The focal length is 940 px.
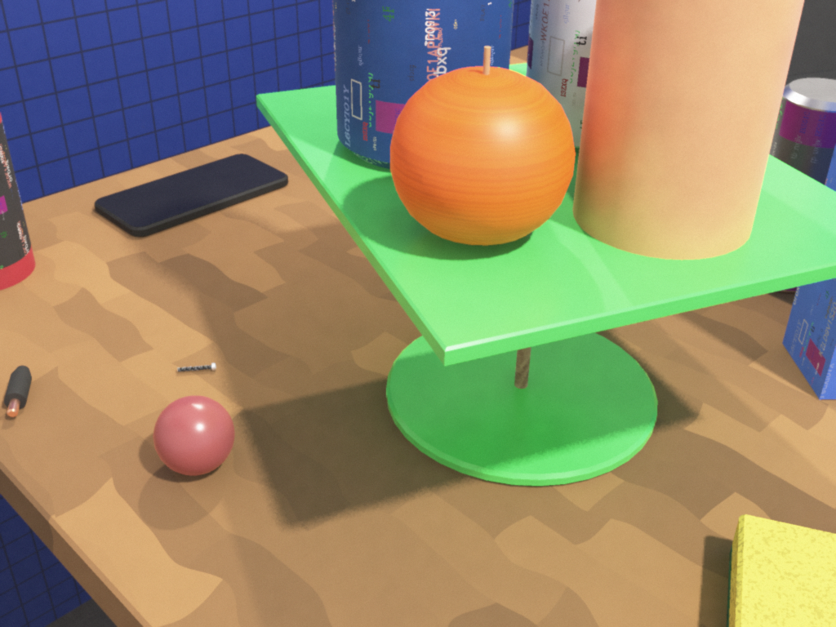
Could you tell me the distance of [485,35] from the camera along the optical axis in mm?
411

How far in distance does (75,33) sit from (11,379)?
51.5 centimetres

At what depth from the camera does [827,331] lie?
52.6 cm

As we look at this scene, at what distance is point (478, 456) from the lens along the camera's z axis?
1.578ft

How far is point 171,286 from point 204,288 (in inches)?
0.87

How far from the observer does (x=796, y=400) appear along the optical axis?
0.537 m

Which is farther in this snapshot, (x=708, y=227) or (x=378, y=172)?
(x=378, y=172)

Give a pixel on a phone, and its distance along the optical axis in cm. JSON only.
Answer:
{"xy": [189, 194], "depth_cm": 73.4}

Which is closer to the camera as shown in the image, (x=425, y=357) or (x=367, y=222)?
(x=367, y=222)

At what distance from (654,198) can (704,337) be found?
0.251m

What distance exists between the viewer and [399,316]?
60.6 centimetres

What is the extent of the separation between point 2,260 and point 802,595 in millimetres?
511

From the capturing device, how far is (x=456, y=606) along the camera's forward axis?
410 mm

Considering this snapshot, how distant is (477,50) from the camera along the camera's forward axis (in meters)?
0.412

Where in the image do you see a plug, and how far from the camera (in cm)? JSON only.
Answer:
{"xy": [18, 390], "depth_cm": 51.7}

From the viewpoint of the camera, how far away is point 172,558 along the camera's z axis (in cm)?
43.1

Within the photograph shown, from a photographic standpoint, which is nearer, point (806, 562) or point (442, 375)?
point (806, 562)

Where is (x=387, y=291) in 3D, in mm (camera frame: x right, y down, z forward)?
(-20, -14, 631)

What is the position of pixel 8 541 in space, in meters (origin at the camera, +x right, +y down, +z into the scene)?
(-0.480, 0.267, 1.106)
